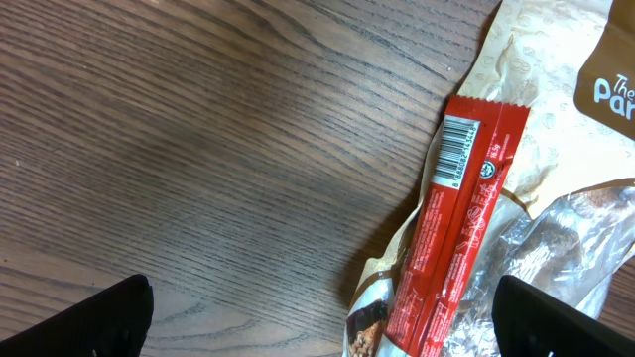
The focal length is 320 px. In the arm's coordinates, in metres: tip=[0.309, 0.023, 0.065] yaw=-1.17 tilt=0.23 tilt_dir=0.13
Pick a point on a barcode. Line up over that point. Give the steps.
Barcode: at (459, 128)
Where the gripper would land: (307, 210)
Error right in the picture ≈ 0.070 m
Error up in the picture ≈ 0.044 m
Picture right, in the arm's axes = (cos(yaw), sin(yaw)) = (cos(-1.17), sin(-1.17)) = (0.390, -0.921)
Picture up, in the arm's axes = (-sin(yaw), cos(yaw)) = (0.921, 0.390)
Move = error right · picture right + error up · picture up = 0.070 · (0.390, -0.921) + 0.044 · (0.921, 0.390) = (0.068, -0.047) m
Target = tip + move = (0.309, 0.023) + (0.068, -0.047) = (0.377, -0.024) m
Length of the move = √(0.068² + (-0.047)²) = 0.083 m
Lined up already (within 0.02 m)? 0.083 ≥ 0.02, so no
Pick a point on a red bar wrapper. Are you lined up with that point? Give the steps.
Red bar wrapper: at (483, 124)
Where the gripper would land: (307, 210)
Error right in the picture ≈ 0.077 m
Error up in the picture ≈ 0.047 m
Picture right, in the arm's axes = (cos(yaw), sin(yaw)) = (cos(-1.17), sin(-1.17)) = (0.390, -0.921)
Picture up, in the arm's axes = (-sin(yaw), cos(yaw)) = (0.921, 0.390)
Move = error right · picture right + error up · picture up = 0.077 · (0.390, -0.921) + 0.047 · (0.921, 0.390) = (0.073, -0.053) m
Target = tip + move = (0.309, 0.023) + (0.073, -0.053) = (0.382, -0.030) m
Length of the move = √(0.073² + (-0.053)²) = 0.090 m
Lined up (within 0.02 m)? 0.090 ≥ 0.02, so no
